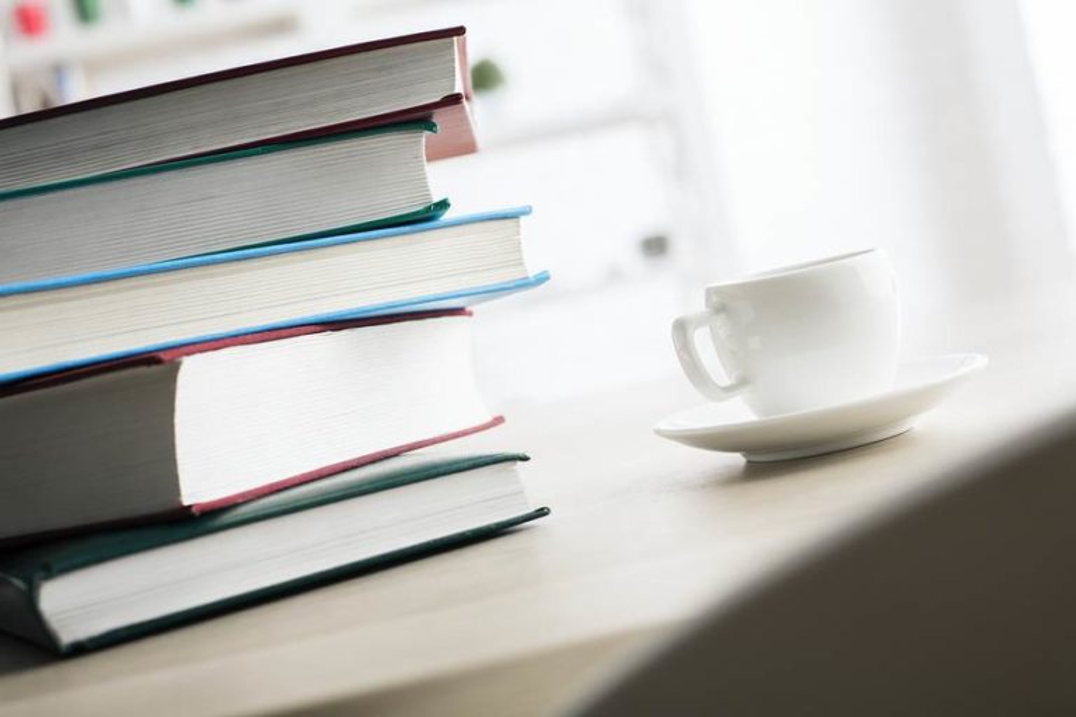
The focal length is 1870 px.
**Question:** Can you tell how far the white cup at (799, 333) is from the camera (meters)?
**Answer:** 0.82 m

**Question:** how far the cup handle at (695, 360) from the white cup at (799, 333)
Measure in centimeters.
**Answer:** 6 cm

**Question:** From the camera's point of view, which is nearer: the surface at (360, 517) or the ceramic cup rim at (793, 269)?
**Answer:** the surface at (360, 517)

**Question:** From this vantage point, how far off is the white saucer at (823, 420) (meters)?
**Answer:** 0.78 m

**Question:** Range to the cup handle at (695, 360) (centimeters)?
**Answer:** 86 cm

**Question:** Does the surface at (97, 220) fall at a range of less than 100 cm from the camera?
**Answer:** yes

